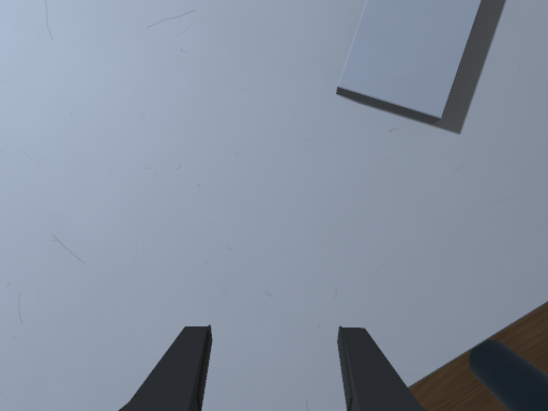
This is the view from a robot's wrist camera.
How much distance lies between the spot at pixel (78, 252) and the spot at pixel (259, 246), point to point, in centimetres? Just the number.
14.9
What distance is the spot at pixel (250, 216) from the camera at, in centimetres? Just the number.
34.6
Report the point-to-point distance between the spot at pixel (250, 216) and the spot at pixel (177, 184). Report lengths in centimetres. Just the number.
6.5
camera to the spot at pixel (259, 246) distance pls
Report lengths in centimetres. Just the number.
34.5
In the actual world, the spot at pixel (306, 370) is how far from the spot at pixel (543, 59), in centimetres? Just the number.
29.5
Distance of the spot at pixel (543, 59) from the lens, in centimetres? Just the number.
32.6
